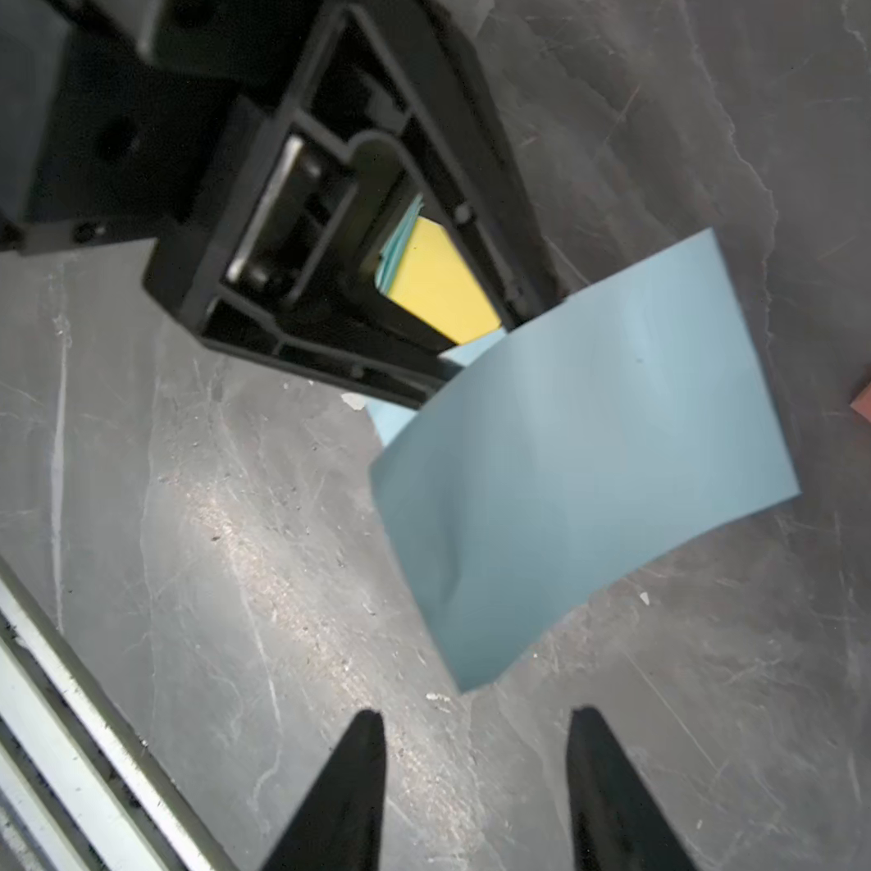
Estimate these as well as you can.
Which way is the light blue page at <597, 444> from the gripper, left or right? right
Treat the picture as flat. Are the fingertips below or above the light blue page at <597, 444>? below
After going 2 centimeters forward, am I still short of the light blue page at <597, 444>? yep
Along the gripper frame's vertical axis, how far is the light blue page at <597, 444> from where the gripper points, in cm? up: 3.8
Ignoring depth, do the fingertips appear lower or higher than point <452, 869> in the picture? higher
